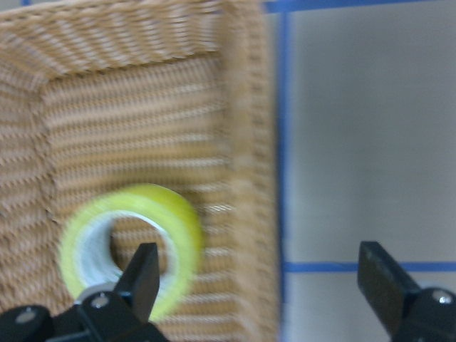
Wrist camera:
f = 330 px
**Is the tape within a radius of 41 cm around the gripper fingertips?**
Yes

